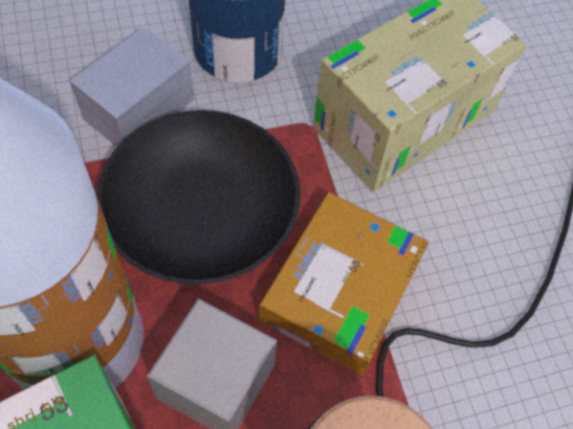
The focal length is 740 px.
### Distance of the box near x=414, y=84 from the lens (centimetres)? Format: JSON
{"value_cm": 44.7}

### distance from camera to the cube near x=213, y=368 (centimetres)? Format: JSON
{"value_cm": 38.6}

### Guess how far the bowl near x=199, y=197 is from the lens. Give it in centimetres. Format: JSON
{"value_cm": 48.4}

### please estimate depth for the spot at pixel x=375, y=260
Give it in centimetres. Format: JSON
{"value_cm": 44.1}

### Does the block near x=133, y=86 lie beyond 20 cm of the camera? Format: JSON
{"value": true}

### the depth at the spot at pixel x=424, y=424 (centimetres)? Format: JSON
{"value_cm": 29.2}

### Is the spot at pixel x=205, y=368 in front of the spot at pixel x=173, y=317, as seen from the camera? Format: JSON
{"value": true}

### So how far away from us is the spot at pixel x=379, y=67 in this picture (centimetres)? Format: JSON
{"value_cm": 45.2}

